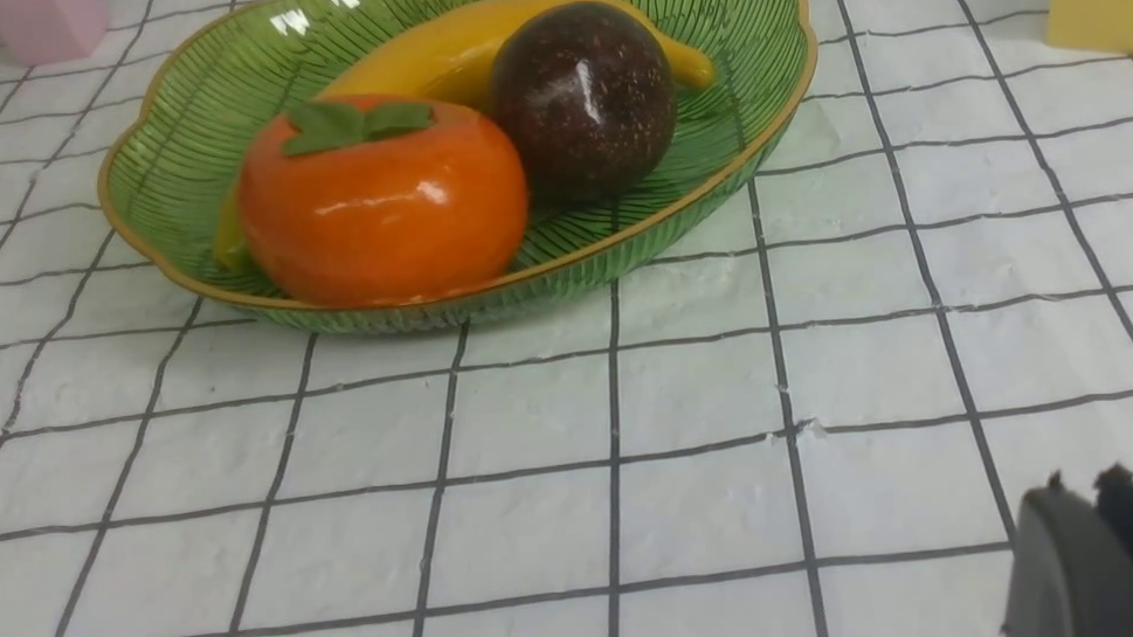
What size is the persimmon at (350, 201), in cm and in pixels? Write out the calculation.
Actual span ≈ 8.1 cm
Endpoints: (237, 210), (526, 187)
Apparent span = √((526 − 237)² + (210 − 187)²) = 290 px
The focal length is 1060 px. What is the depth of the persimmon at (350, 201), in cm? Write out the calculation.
Distance = focal length × actual span ÷ apparent span = 1060 × 8.1 ÷ 290 = 29.6 cm
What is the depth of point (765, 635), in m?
0.240
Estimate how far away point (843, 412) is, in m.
0.282
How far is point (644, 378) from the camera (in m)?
0.302
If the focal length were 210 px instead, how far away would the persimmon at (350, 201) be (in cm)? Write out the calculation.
Distance = focal length × actual span ÷ apparent span = 210 × 8.1 ÷ 290 = 5.9 cm
